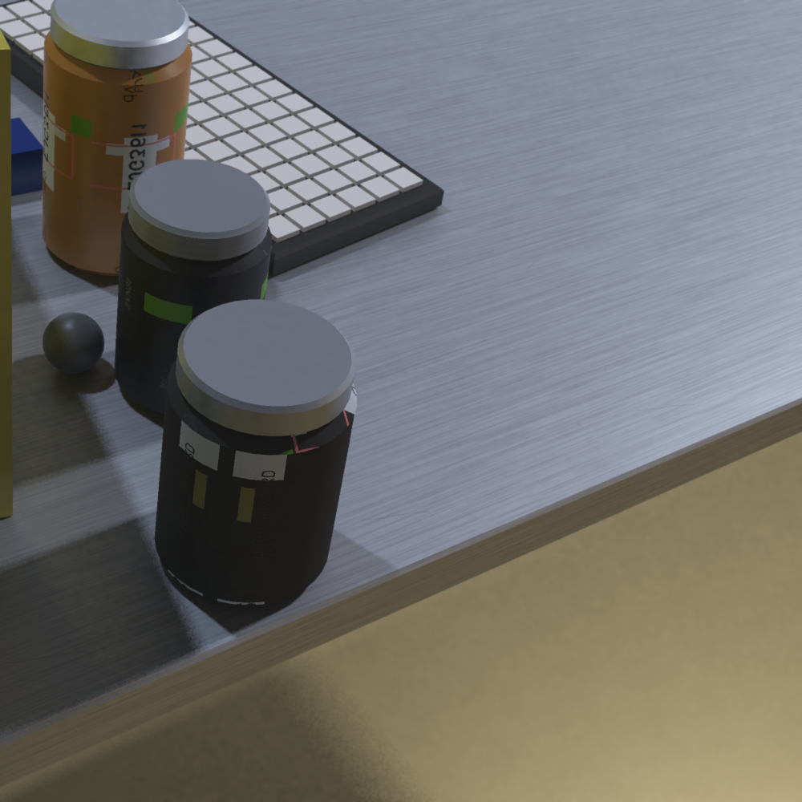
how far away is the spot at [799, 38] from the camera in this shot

~1144 millimeters

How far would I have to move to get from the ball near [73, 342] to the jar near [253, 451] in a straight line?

~172 millimeters

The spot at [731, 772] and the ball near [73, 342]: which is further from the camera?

The spot at [731, 772]

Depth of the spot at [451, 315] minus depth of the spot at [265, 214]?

~144 millimeters

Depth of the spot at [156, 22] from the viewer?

~715 millimeters

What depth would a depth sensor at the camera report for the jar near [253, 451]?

~566 millimeters

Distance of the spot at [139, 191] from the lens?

~656 millimeters

